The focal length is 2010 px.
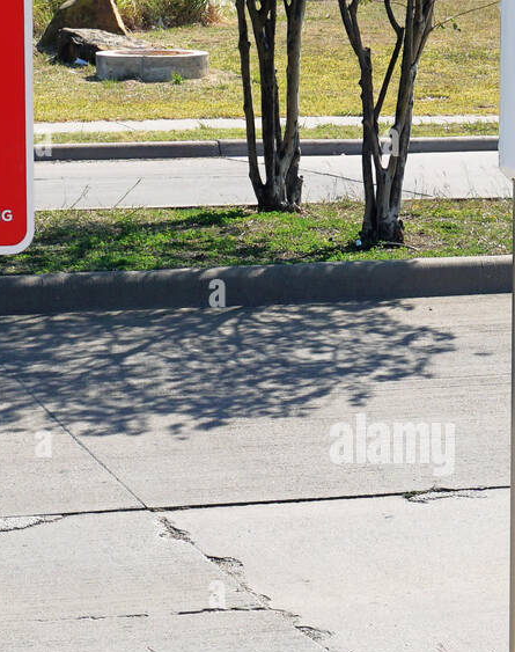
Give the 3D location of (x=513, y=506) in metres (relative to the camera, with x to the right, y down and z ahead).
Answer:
(0.50, 0.35, 3.92)

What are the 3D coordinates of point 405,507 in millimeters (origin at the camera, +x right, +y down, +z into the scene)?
(596, 731, 8062)

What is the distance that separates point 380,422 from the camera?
365 inches

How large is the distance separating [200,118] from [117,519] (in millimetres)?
13038

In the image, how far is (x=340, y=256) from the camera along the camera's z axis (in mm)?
12530

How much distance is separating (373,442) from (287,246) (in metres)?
4.08

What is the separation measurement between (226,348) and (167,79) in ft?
43.2

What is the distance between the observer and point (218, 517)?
314 inches

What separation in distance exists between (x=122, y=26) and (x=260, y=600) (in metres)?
19.3

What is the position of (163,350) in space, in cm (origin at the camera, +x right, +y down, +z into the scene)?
(-50, 13, 1084)

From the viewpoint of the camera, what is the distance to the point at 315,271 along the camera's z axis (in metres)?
12.0

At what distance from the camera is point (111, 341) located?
11040mm

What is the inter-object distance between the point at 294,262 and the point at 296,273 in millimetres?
346

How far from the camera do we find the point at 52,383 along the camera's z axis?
1013cm

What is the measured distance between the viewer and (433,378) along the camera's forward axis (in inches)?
399

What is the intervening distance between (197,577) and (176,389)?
291 centimetres

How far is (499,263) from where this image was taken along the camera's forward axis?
12085 millimetres

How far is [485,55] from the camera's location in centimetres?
2585
